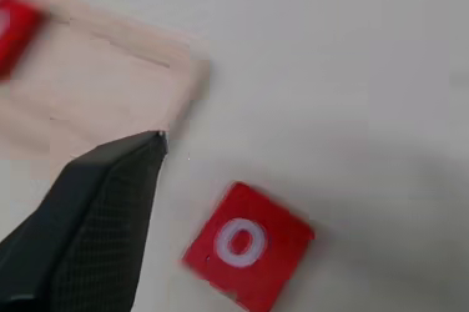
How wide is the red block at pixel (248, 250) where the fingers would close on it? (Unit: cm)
The real-world width of the red block at pixel (248, 250) is close to 3.1cm.

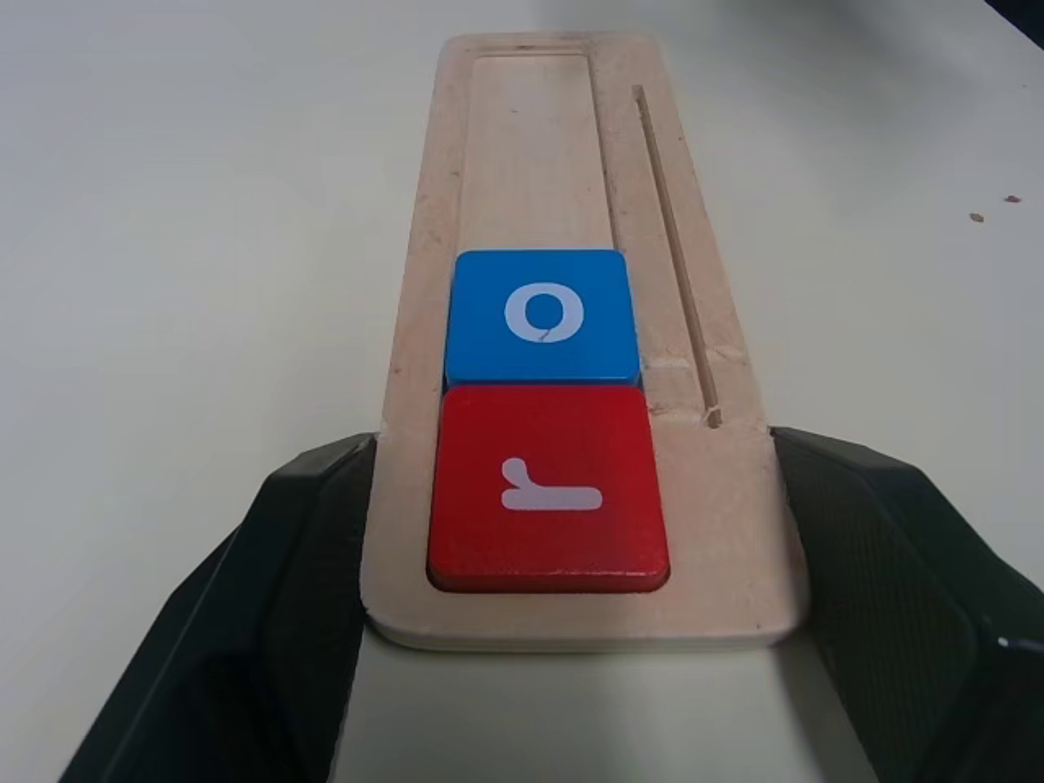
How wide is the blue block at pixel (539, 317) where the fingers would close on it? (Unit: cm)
The real-world width of the blue block at pixel (539, 317) is close to 3.1cm.

